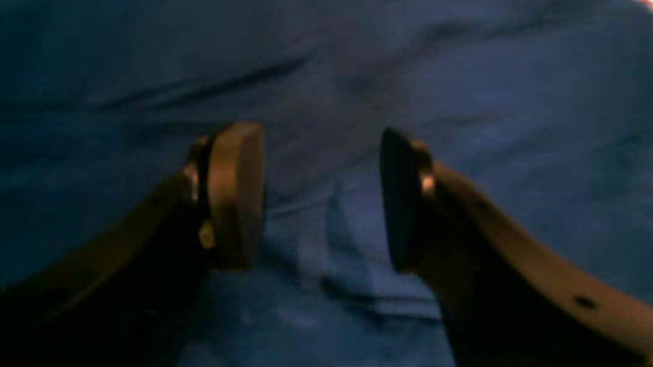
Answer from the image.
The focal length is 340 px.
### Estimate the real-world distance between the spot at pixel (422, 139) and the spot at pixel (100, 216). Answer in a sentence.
In the real scene, the spot at pixel (422, 139) and the spot at pixel (100, 216) are separated by 21.8cm, point to point.

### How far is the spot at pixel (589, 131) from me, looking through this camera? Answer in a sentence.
The distance from the camera to the spot at pixel (589, 131) is 21.7cm.

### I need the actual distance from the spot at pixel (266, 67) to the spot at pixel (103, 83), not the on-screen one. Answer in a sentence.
The spot at pixel (103, 83) lies at a distance from the spot at pixel (266, 67) of about 11.0cm.

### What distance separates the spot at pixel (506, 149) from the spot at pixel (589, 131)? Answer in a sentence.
The straight-line distance between the spot at pixel (506, 149) and the spot at pixel (589, 131) is 5.4cm.

